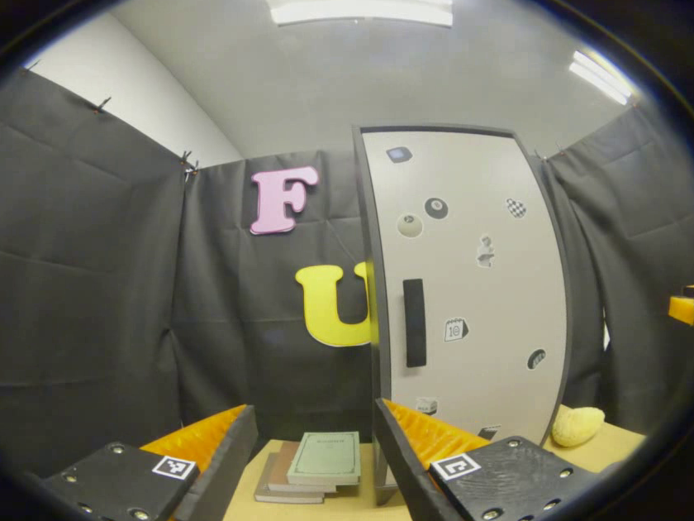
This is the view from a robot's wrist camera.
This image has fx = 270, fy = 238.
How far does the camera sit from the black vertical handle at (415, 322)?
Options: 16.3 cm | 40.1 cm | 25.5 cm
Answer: 40.1 cm
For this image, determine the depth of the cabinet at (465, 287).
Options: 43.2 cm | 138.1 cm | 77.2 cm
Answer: 43.2 cm
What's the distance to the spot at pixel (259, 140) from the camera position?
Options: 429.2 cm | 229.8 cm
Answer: 229.8 cm
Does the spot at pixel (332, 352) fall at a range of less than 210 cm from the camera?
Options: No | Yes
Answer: Yes
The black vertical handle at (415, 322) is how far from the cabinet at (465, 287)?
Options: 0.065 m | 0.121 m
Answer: 0.121 m
